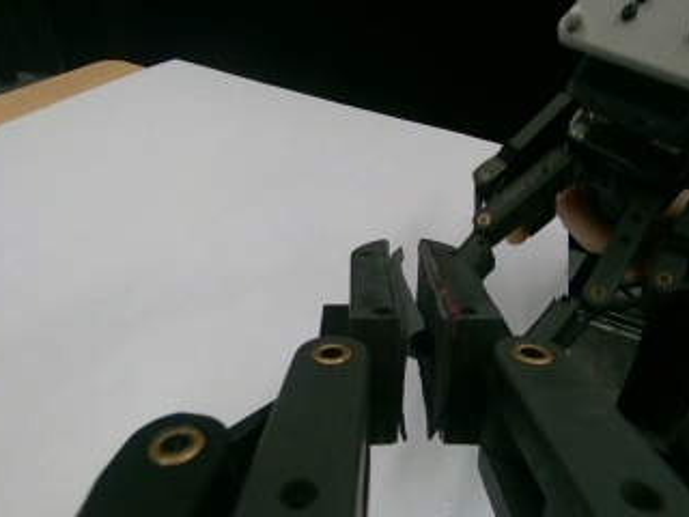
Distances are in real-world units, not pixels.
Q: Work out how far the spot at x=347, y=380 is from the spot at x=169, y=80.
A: around 56.8 cm
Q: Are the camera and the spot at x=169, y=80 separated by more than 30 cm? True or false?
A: true
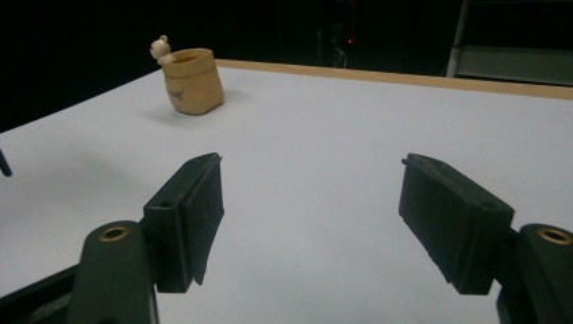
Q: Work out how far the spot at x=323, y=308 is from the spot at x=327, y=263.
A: around 3.1 cm
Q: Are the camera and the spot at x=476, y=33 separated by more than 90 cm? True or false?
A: true
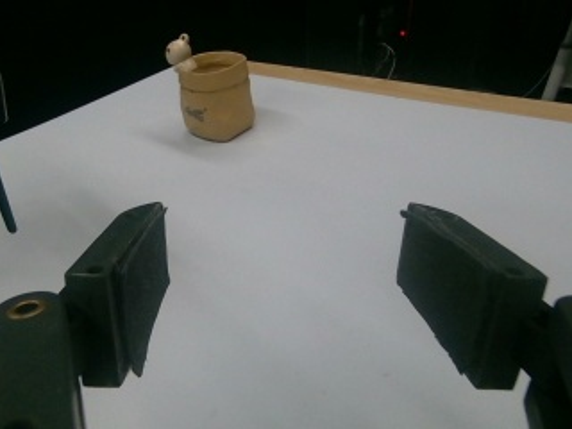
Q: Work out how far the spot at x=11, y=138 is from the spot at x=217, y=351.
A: around 45.9 cm
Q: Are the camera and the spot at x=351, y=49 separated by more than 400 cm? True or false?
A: false
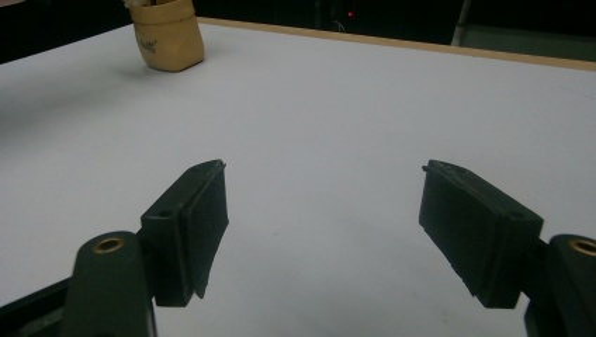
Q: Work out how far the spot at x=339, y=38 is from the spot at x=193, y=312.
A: around 47.4 cm
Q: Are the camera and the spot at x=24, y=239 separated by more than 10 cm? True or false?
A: true
